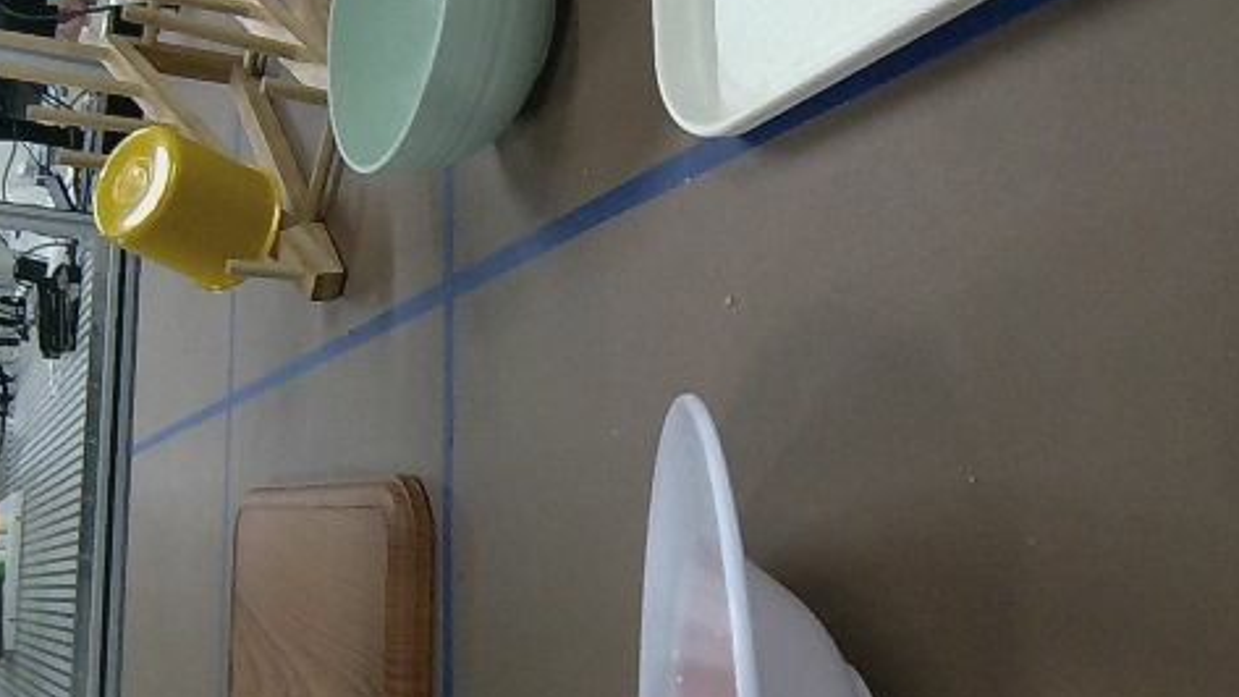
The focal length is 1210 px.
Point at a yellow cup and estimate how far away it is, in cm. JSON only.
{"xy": [182, 205], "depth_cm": 61.8}
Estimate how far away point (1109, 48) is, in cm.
24.1
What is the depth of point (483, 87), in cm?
42.1
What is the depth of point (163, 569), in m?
0.998
